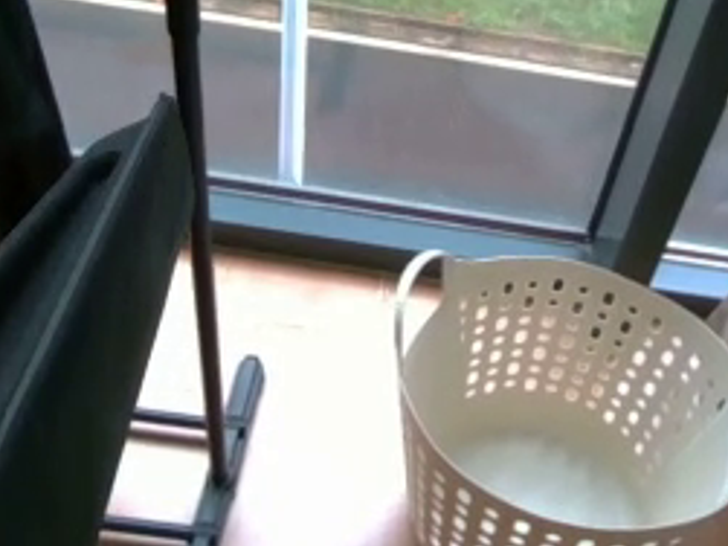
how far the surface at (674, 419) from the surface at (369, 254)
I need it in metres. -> 0.582 m
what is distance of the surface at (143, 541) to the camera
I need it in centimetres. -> 127.1 cm
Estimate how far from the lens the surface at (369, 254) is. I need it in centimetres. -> 158.7 cm
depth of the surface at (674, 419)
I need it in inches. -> 48.6 in
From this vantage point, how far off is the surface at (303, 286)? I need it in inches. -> 61.1 in
